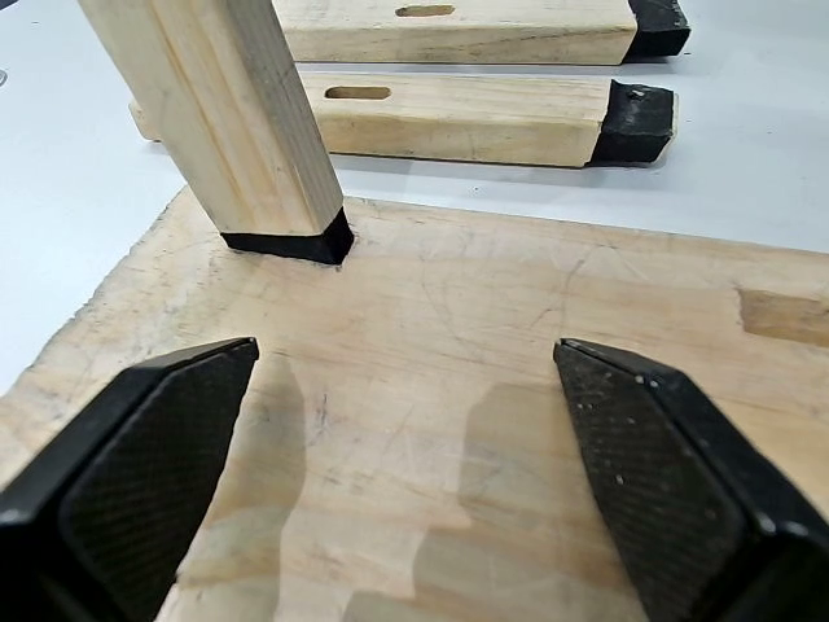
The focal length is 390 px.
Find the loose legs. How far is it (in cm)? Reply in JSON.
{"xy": [466, 113], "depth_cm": 14.5}
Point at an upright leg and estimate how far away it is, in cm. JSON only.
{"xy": [220, 115], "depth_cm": 9.2}
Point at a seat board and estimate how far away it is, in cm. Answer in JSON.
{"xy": [492, 377], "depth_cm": 10.1}
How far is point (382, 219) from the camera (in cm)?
13.0
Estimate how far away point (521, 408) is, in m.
0.097
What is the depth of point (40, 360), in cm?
10.8
